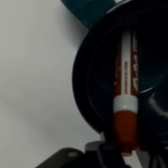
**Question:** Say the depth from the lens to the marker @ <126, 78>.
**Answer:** 16.9 cm or so.

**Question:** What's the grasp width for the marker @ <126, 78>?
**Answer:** Maybe 1.6 cm.

